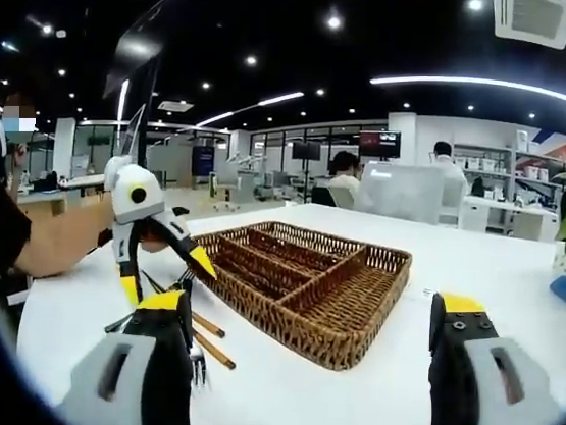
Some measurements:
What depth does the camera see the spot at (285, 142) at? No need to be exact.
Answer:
5.51 m
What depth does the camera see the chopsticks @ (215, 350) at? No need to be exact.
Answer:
0.19 m
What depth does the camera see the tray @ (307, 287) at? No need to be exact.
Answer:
0.26 m
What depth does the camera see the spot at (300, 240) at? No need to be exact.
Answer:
0.50 m
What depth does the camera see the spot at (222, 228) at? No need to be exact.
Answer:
0.63 m
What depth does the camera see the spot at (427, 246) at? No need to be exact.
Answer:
0.51 m
